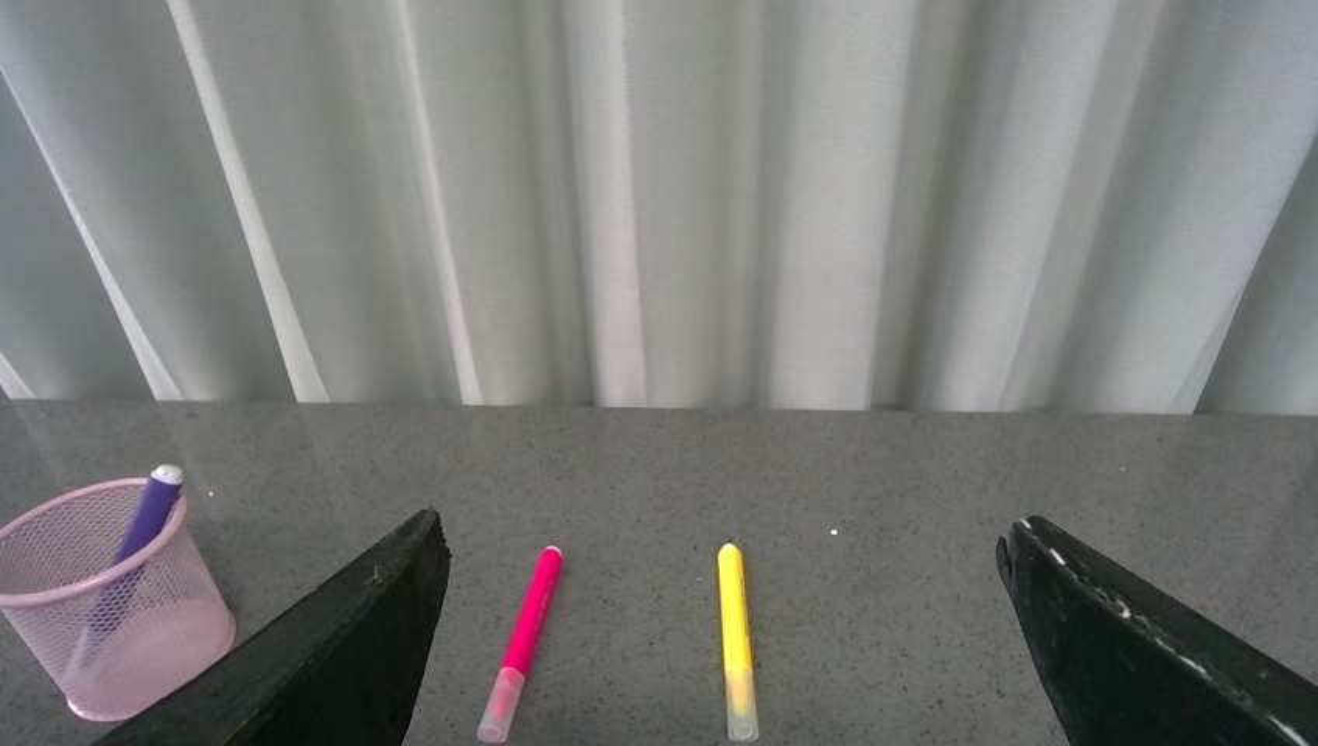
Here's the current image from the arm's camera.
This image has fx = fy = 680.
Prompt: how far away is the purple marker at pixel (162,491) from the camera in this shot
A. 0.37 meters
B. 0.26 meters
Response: A. 0.37 meters

